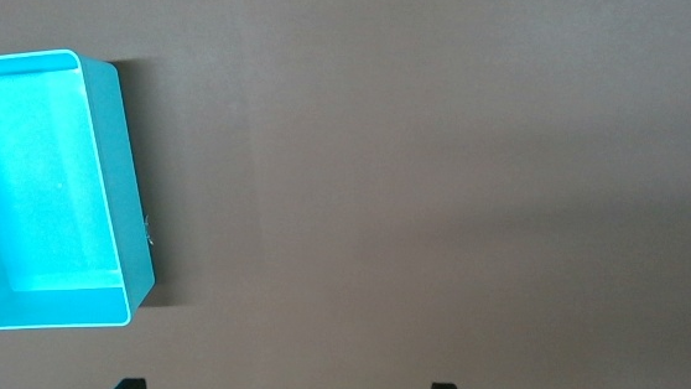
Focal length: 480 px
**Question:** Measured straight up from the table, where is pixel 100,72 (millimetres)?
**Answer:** 45

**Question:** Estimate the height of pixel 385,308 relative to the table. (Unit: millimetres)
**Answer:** 0

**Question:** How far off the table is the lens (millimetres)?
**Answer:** 616

